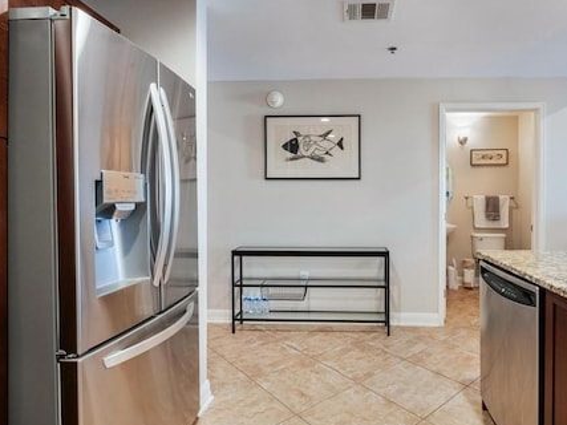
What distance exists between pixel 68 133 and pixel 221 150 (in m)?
2.53

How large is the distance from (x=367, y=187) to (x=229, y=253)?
5.09 feet

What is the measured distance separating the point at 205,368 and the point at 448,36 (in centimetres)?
279

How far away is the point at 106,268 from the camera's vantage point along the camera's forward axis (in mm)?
1314

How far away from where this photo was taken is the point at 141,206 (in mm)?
1430

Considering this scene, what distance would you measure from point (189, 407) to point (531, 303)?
1.70 m

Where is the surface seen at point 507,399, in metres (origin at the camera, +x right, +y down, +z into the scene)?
(1.08, 0.89, 1.55)

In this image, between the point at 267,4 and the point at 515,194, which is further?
the point at 515,194

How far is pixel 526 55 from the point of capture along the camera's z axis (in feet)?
8.77

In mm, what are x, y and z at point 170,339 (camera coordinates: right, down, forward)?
(-492, 569, 1628)

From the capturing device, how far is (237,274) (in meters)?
3.66

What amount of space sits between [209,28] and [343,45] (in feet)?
3.23

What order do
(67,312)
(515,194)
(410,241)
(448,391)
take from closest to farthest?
(67,312) → (448,391) → (410,241) → (515,194)

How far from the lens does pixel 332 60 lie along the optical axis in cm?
298

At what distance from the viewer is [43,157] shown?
3.89 feet

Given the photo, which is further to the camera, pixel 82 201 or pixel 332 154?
pixel 332 154

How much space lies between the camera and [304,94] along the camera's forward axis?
351cm

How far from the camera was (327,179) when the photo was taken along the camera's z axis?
3480 millimetres

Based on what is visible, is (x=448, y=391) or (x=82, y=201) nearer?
(x=82, y=201)

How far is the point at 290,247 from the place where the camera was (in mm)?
3506

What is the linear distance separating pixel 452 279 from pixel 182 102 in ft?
13.8

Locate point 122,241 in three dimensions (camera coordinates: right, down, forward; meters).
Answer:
(-0.59, 0.11, 1.39)

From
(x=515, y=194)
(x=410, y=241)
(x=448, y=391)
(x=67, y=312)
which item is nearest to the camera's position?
(x=67, y=312)
